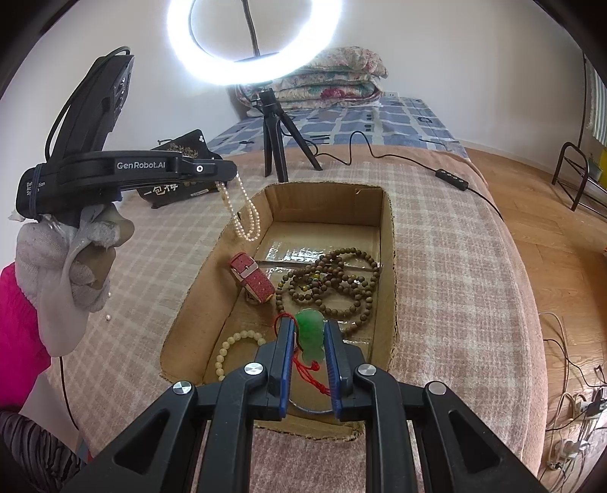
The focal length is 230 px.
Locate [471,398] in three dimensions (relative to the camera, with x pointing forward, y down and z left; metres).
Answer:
(0.144, 0.122, -0.150)

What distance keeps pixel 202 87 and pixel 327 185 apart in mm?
999

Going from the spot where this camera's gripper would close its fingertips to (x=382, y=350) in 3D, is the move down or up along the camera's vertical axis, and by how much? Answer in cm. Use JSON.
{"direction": "down", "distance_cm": 2.8}

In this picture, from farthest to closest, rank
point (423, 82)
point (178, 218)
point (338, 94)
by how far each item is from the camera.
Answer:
point (423, 82)
point (338, 94)
point (178, 218)

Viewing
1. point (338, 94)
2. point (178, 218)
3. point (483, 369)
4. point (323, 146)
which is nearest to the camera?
point (483, 369)

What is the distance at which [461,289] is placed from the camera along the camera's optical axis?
21.9 centimetres

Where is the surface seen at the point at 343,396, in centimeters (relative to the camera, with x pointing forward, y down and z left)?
(6.7, 4.3, -1.3)

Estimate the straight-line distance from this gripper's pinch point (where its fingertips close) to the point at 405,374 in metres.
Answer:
0.118

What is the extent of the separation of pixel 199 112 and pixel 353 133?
707 millimetres

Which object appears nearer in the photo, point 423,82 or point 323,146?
point 323,146

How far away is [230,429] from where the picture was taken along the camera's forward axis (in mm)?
47

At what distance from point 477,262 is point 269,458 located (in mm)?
311

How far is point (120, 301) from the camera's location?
11.77 inches

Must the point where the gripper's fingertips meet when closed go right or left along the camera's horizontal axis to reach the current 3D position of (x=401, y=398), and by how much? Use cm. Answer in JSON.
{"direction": "right", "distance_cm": 2.9}

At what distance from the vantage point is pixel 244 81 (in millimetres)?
273

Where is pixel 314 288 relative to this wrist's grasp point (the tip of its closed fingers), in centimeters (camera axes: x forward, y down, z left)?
(11.0, -1.1, -0.8)

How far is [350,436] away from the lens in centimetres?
10.7

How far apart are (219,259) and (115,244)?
12.2cm

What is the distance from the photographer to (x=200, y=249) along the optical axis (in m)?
0.342

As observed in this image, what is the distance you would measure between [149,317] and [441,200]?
48.1 centimetres

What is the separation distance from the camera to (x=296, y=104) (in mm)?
972

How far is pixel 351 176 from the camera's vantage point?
414 mm

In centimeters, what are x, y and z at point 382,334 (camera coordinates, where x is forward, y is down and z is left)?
(17.4, 5.7, -6.2)

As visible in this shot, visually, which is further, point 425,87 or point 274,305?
point 425,87

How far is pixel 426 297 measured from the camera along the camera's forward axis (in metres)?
0.224

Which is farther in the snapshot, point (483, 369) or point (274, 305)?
point (274, 305)

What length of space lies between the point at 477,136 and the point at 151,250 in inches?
74.78
